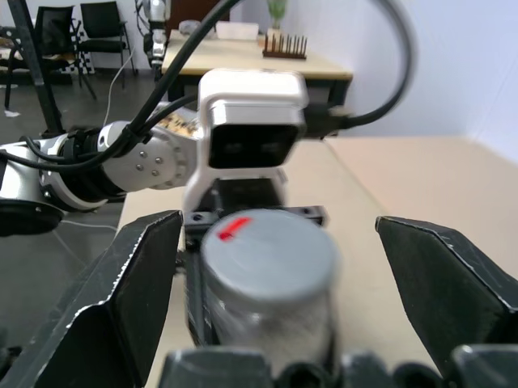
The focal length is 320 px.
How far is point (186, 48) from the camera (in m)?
0.159
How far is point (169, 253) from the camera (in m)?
0.089
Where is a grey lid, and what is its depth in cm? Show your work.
Position in the image: (278, 262)
Edges: (205, 267), (336, 248)
Span in the image = √((336 − 205)² + (267 − 248)²) = 132 px
Actual span ≈ 4.4 cm
Depth = focal length × actual span / span in the image = 320 × 4.4 / 132 = 10.7 cm
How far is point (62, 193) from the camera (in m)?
0.264
